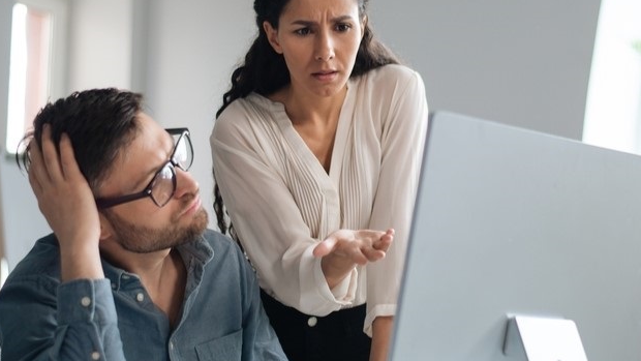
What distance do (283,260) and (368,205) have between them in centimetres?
21

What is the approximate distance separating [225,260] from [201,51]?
407 cm

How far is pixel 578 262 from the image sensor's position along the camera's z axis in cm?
133

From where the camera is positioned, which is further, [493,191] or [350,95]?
[350,95]

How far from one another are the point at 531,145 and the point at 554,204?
9cm

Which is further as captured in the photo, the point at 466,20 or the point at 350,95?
the point at 466,20

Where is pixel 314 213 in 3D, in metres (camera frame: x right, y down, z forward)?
(-0.01, 0.06, 1.90)

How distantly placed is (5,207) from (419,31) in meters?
2.05

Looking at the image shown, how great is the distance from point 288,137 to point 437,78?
2764 millimetres

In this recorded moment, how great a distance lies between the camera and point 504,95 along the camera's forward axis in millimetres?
4452

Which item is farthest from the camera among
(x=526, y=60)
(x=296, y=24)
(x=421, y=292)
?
(x=526, y=60)

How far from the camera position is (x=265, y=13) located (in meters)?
2.03

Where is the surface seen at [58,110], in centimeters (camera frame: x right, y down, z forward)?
(-36, -10, 151)

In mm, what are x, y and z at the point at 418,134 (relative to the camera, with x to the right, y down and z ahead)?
(172, -80, 1940)

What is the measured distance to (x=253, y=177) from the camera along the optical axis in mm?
1881

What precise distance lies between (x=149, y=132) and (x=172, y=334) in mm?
282

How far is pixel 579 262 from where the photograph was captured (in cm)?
133

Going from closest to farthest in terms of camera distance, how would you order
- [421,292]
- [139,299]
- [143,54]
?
[421,292], [139,299], [143,54]

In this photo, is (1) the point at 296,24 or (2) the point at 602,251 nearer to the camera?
(2) the point at 602,251

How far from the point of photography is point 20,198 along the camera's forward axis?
5.16 meters

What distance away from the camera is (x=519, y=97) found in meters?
4.41

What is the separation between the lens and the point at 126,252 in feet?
5.06

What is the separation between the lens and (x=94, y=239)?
55.6 inches
